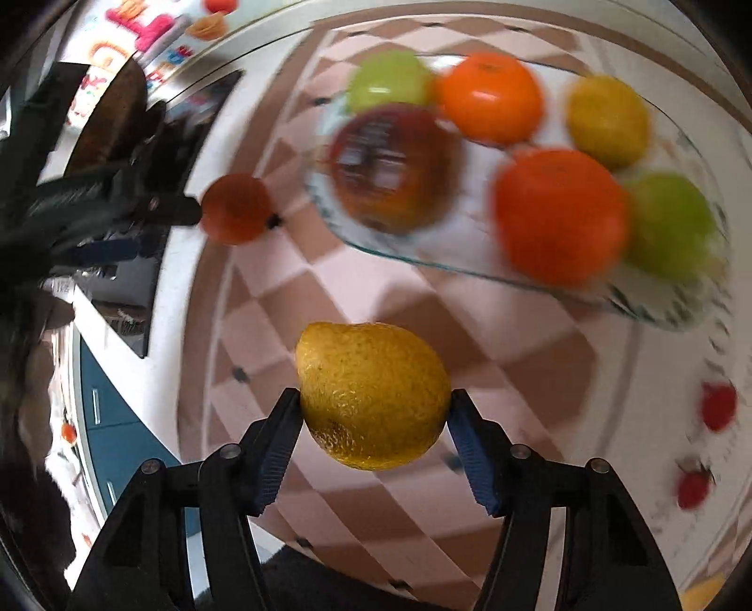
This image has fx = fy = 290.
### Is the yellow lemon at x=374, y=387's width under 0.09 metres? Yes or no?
Yes.

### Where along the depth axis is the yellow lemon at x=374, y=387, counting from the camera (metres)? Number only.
0.087

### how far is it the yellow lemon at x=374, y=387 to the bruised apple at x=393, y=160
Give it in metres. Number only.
0.081

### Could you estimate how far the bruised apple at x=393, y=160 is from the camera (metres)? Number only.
0.097

